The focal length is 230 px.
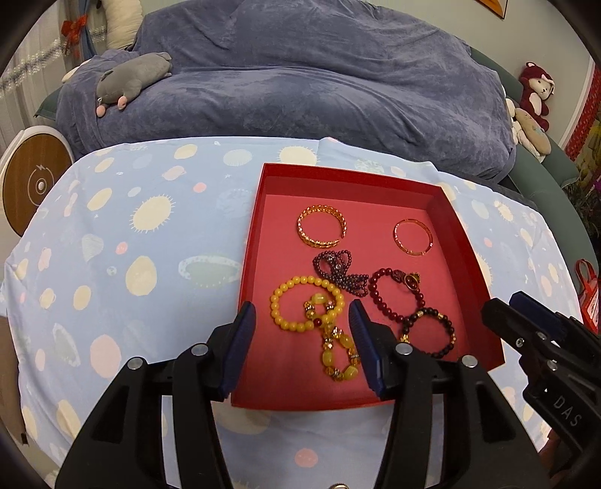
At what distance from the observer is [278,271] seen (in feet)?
0.75

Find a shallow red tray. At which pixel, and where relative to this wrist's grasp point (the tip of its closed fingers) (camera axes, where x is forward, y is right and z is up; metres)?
(251, 241), offset (0.065, -0.043, 0.037)

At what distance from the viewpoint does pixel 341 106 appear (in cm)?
68.6

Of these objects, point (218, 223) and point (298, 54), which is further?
point (298, 54)

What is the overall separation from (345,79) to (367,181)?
81.2 cm

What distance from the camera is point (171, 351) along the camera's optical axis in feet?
0.55

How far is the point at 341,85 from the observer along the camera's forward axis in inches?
28.72

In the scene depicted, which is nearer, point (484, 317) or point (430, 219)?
point (484, 317)

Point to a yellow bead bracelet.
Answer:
(306, 307)

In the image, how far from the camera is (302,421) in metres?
0.15

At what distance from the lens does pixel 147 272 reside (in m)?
0.21

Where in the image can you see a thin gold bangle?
(413,238)

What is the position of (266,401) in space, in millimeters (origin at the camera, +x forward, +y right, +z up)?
(155, -28, -127)

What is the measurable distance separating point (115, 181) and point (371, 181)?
1.326 ft

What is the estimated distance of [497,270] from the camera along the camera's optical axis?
0.26m

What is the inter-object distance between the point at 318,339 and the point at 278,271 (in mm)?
78

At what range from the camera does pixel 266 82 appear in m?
0.70

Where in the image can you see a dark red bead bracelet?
(394, 297)

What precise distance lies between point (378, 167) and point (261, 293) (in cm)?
28.1

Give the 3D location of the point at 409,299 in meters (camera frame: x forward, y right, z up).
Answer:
(0.223, 0.116, -0.059)

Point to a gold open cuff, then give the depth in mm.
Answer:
[321,230], 264 mm

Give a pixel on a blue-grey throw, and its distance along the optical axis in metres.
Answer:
(319, 75), 0.775 metres

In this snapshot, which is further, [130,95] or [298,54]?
[298,54]
